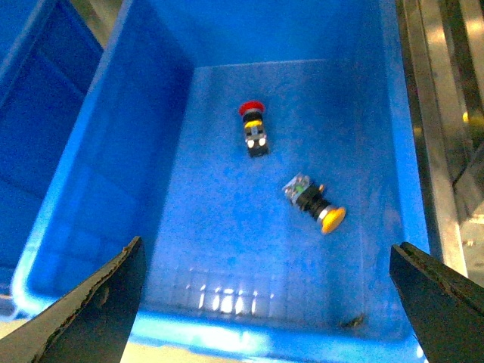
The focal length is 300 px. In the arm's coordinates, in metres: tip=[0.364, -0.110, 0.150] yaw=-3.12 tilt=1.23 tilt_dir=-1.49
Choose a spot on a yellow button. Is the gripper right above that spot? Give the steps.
Yellow button: at (335, 217)
Where the gripper would land: (281, 345)
Offset right in the picture ≈ 0.071 m
Offset up in the picture ≈ 0.156 m
Picture right, in the arm's axes = (cos(yaw), sin(yaw)) = (cos(-3.12), sin(-3.12)) = (-1.000, -0.022)
Picture up, in the arm's axes = (-sin(yaw), cos(yaw)) = (0.022, -1.000)
Move = offset right · picture right + offset up · picture up = 0.071 · (-1.000, -0.022) + 0.156 · (0.022, -1.000) = (-0.068, -0.158) m
Target = tip + move = (0.364, -0.110) + (-0.068, -0.158) = (0.296, -0.268) m
Length of the move = √((-0.068)² + (-0.158)²) = 0.172 m
Lined up (within 0.02 m)? 0.172 ≥ 0.02, so no
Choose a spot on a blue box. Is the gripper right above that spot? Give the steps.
Blue box: at (247, 281)
Where the gripper would land: (281, 345)
Offset right in the picture ≈ -0.040 m
Offset up in the picture ≈ 0.100 m
Picture right, in the arm's axes = (cos(yaw), sin(yaw)) = (cos(-3.12), sin(-3.12)) = (-1.000, -0.022)
Picture up, in the arm's axes = (-sin(yaw), cos(yaw)) = (0.022, -1.000)
Move = offset right · picture right + offset up · picture up = -0.040 · (-1.000, -0.022) + 0.100 · (0.022, -1.000) = (0.042, -0.099) m
Target = tip + move = (0.364, -0.110) + (0.042, -0.099) = (0.406, -0.209) m
Length of the move = √(0.042² + (-0.099)²) = 0.108 m
Lined up (within 0.02 m)? 0.108 ≥ 0.02, so no
